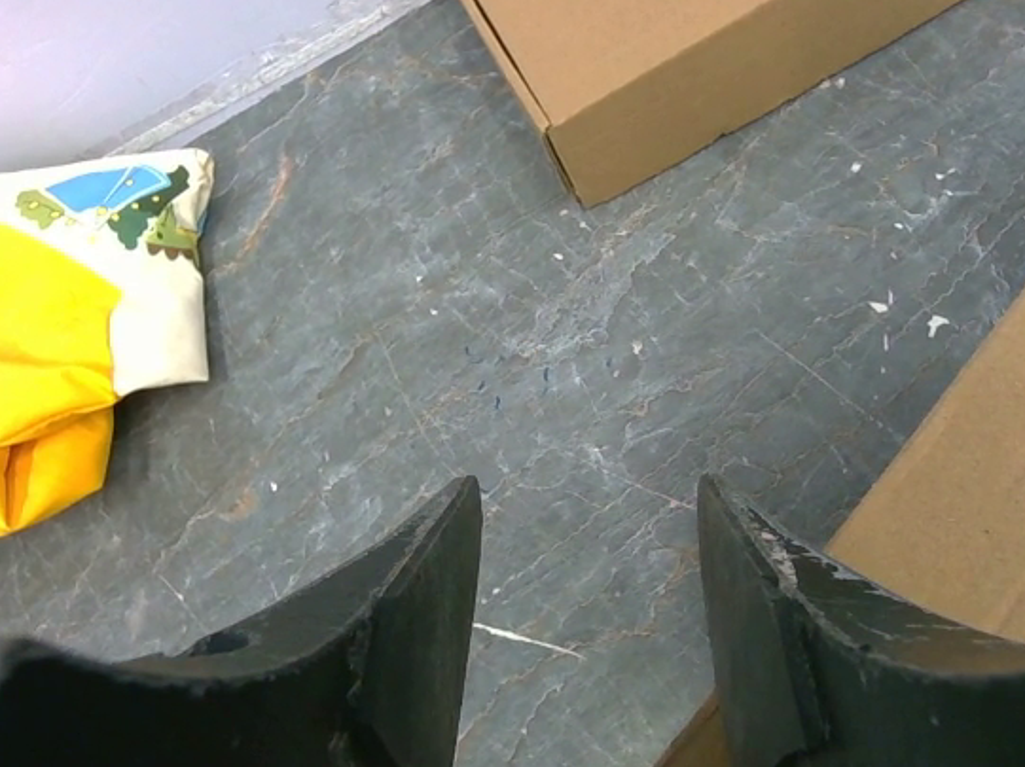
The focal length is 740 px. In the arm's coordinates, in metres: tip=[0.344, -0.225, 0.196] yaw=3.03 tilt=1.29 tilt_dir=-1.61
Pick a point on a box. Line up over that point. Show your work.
Box: pixel (637, 50)
Going straight down, the gripper lands at: (691, 604)
Offset right in the picture ≈ 0.000 m
Offset up in the picture ≈ 0.234 m
Picture right, in the arm's axes = (cos(yaw), sin(yaw)) = (cos(3.03), sin(3.03)) = (-0.994, 0.111)
Picture up, in the arm's axes = (-sin(yaw), cos(yaw)) = (-0.111, -0.994)
Move = offset right × picture right + offset up × picture up = 0.000 × (-0.994, 0.111) + 0.234 × (-0.111, -0.994) = (-0.026, -0.233) m
Target = tip + move = (0.344, -0.225) + (-0.026, -0.233) = (0.318, -0.458) m
Distance to move = √((-0.026)² + (-0.233)²) = 0.234 m
Lined up to begin with (within 0.02 m)? 0.234 ≥ 0.02, so no
